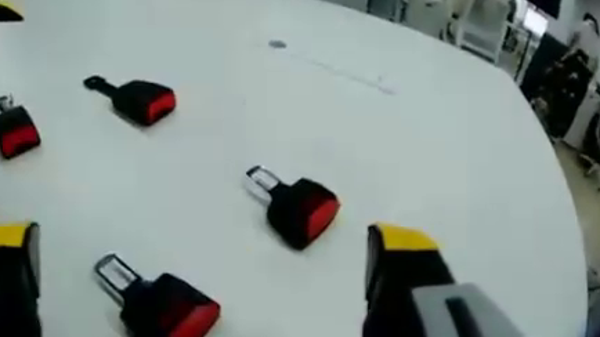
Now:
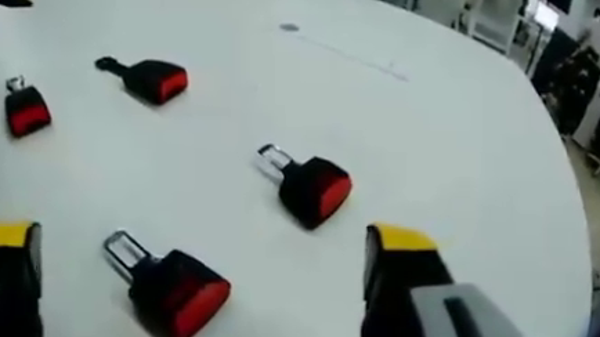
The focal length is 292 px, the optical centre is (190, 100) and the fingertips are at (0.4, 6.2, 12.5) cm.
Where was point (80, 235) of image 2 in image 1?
[72, 257]
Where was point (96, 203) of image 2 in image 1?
[86, 224]
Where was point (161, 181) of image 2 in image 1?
[150, 203]
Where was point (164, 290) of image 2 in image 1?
[155, 312]
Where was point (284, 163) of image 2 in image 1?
[271, 185]
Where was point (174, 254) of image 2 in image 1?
[165, 278]
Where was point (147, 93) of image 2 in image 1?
[135, 114]
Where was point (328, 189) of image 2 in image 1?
[316, 211]
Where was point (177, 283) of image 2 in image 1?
[168, 306]
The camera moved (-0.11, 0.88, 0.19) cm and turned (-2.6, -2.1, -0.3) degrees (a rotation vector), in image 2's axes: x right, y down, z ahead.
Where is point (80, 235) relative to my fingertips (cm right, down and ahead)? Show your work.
In image 1: (72, 257)
Lens distortion: too large to triangulate
Depth ≈ 19.6 cm
Right of the camera ≈ -8.4 cm
Down from the camera ≈ 10.4 cm
From the fingertips = (right, down, depth) - fingertips = (-8.4, 10.4, 19.6) - (0.4, 6.2, 12.5) = (-8.8, 4.2, 7.1) cm
Between the fingers? no
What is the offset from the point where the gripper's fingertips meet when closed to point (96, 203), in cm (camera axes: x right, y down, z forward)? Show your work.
In image 1: (86, 224)
Lens distortion: too large to triangulate
Depth ≈ 22.2 cm
Right of the camera ≈ -7.8 cm
Down from the camera ≈ 8.6 cm
From the fingertips = (right, down, depth) - fingertips = (-7.8, 8.6, 22.2) - (0.4, 6.2, 12.5) = (-8.2, 2.4, 9.7) cm
Between the fingers? no
